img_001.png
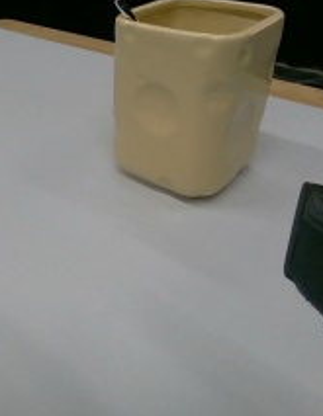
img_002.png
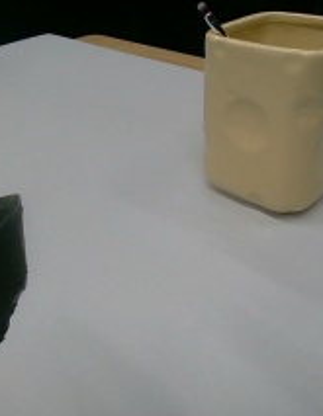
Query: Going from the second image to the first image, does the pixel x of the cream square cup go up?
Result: no
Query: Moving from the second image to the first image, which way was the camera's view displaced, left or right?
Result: right
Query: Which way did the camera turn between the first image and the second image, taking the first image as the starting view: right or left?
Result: left
